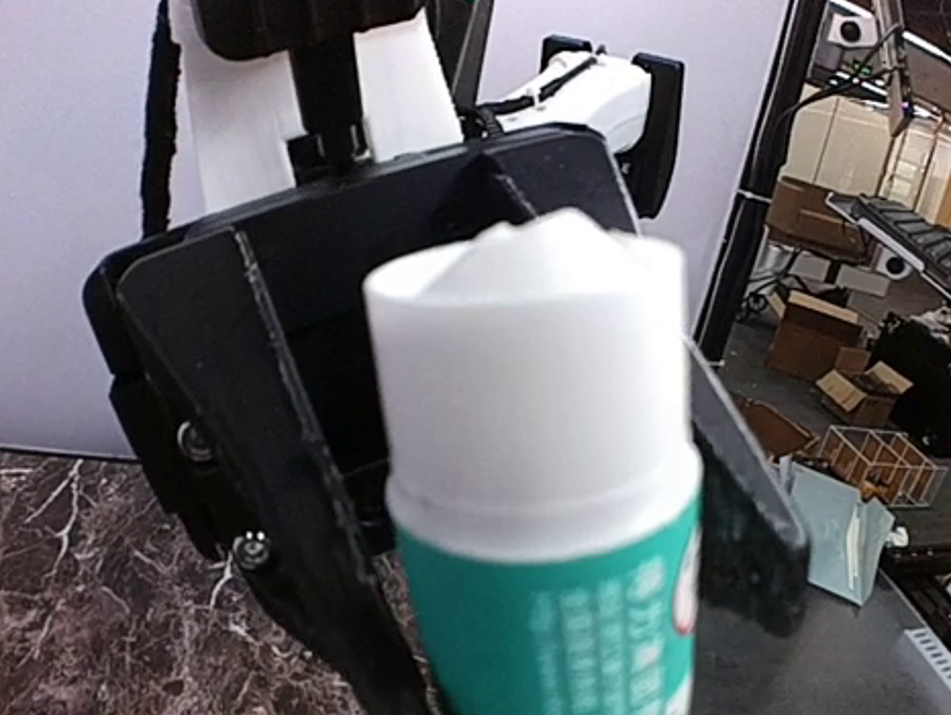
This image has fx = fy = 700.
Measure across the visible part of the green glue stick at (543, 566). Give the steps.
Real span ≈ 2.1 cm
Edge pixels: (408, 582), (696, 550)
Span in the image = sqrt((696 - 408)^2 + (582 - 550)^2) = 290 px
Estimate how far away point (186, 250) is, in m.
0.088
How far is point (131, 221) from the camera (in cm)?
59.5
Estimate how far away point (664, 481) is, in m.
0.045
